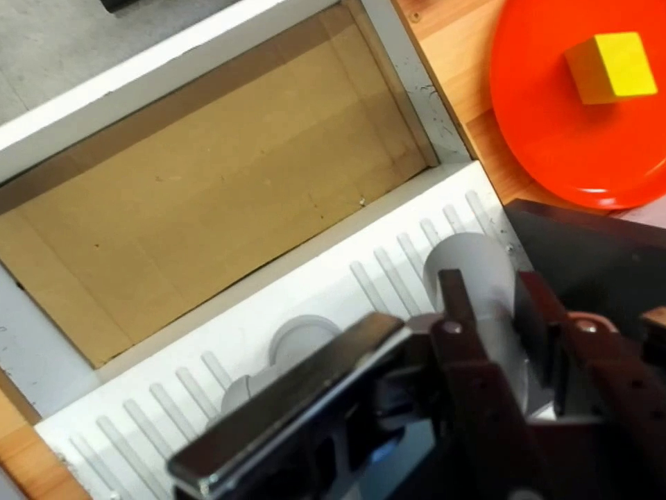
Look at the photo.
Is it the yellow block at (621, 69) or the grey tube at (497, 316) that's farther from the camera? The yellow block is deeper.
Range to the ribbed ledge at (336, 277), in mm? The depth is 341 millimetres.
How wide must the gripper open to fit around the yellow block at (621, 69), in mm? Looks like 46 millimetres.
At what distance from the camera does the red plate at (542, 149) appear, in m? It's 0.336 metres away.
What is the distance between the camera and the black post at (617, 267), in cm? About 23.2 centimetres.
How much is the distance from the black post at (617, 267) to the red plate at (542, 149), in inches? Around 5.1 inches, point to point.
